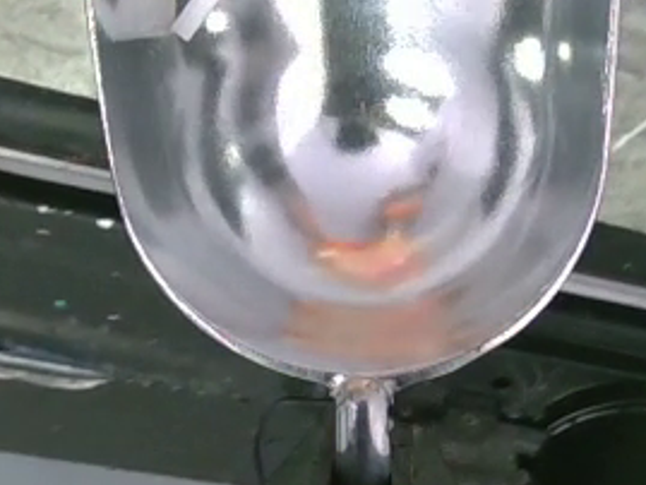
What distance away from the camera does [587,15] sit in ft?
0.405

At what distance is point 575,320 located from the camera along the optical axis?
288 millimetres

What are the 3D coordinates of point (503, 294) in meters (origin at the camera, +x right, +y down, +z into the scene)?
(0.025, 0.007, 0.131)

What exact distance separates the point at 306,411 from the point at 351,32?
0.209 m

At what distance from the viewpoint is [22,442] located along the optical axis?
331mm

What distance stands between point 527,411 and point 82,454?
156mm

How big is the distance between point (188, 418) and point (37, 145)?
0.356 feet

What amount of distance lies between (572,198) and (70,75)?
150 mm

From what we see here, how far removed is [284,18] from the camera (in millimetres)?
122

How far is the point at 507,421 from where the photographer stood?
1.011ft

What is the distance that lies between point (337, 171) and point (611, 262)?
18.5cm

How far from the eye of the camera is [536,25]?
12.3 cm

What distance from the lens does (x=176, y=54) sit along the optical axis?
0.408 ft

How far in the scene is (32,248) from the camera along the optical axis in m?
0.276

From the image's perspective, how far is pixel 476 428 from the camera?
1.025 ft

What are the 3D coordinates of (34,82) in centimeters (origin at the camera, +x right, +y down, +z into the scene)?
(-7.0, -3.8, 24.1)

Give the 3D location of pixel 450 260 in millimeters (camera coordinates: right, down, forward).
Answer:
(18, 3, 130)
